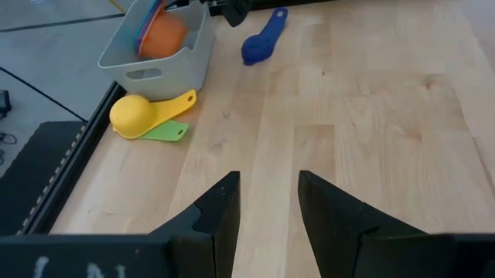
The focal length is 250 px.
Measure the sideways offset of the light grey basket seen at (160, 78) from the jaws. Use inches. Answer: 5.8 in left.
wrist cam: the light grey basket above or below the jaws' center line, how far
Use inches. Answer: 0.6 in up.
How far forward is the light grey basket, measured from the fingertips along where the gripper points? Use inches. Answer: Roughly 11.5 in.
